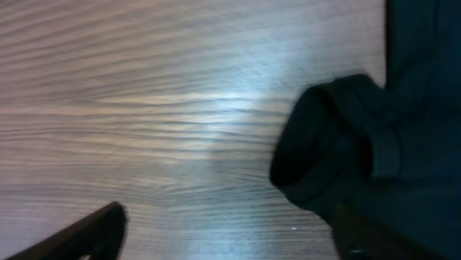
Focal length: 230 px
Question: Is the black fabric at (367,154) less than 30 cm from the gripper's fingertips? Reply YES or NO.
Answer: YES.

